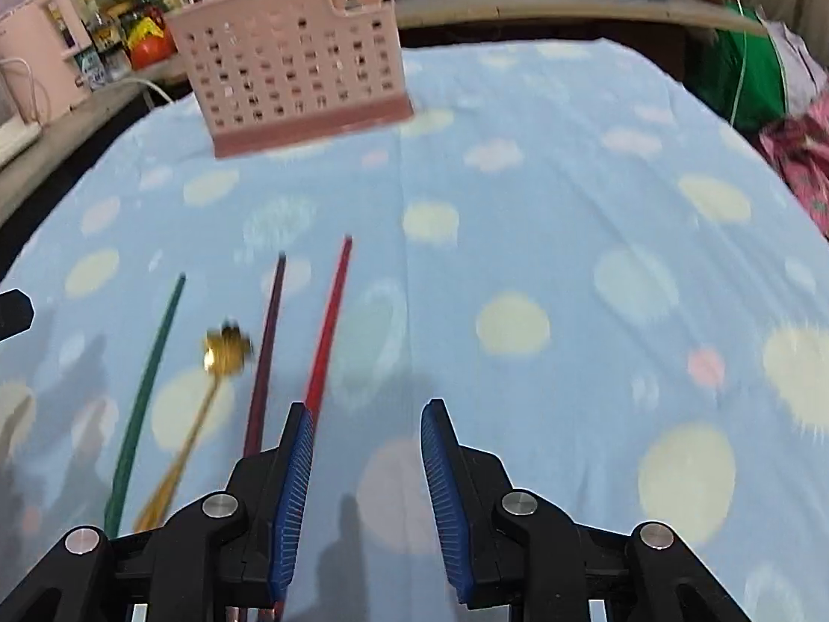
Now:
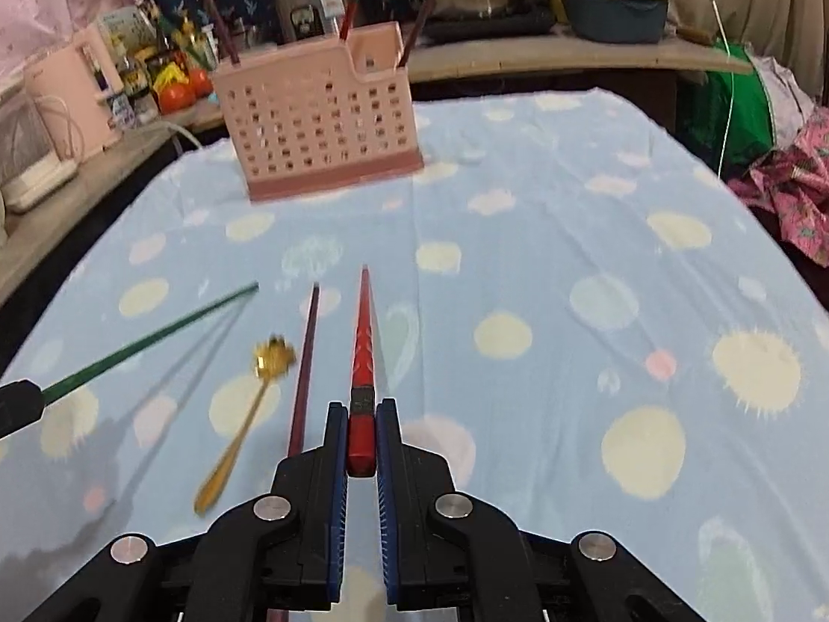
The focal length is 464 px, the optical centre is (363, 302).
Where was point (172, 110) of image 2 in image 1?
[145, 65]
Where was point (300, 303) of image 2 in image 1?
[263, 278]
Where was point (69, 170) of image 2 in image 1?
[33, 133]
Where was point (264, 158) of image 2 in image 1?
[229, 108]
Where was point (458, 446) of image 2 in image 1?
hidden
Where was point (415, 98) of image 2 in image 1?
[404, 43]
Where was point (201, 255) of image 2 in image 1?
[156, 221]
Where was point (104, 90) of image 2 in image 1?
[71, 47]
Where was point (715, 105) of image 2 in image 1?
[725, 66]
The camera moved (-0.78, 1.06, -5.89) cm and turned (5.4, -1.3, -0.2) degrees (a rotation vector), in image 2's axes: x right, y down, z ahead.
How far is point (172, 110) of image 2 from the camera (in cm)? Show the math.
Same point in image 1: (145, 65)
Lens distortion: too large to triangulate
Estimated depth: about 91.5 cm
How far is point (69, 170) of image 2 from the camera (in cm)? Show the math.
Same point in image 1: (33, 133)
Lens distortion: too large to triangulate
Estimated depth: about 66.2 cm
